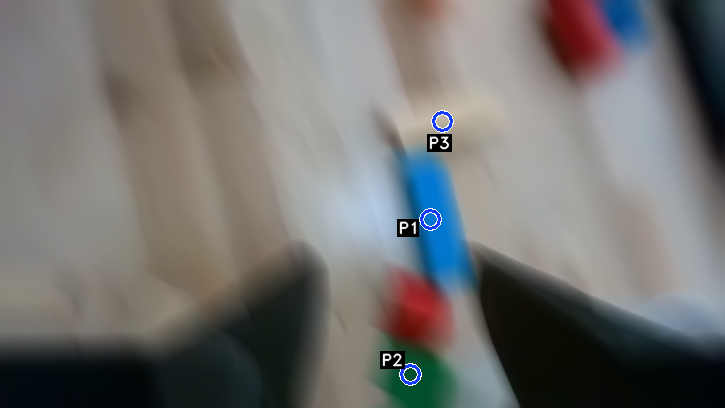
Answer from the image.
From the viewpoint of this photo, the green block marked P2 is 20.6 cm away.
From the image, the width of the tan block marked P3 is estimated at 2.7 cm.
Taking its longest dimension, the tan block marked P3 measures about 7.8 cm.
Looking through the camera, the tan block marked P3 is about 22.6 cm away.
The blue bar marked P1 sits 21.8 cm from the camera.
